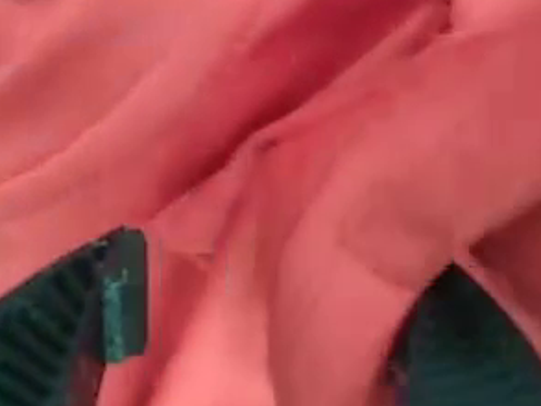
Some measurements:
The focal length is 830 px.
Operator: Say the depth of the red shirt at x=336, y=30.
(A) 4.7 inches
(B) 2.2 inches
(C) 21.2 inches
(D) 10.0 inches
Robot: A
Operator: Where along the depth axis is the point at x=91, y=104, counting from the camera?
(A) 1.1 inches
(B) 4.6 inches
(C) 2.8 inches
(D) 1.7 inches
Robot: B
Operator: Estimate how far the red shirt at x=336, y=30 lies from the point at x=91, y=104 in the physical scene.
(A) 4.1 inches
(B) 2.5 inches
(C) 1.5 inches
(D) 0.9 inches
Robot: C
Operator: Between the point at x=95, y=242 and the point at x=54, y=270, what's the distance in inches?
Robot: 0.4 inches
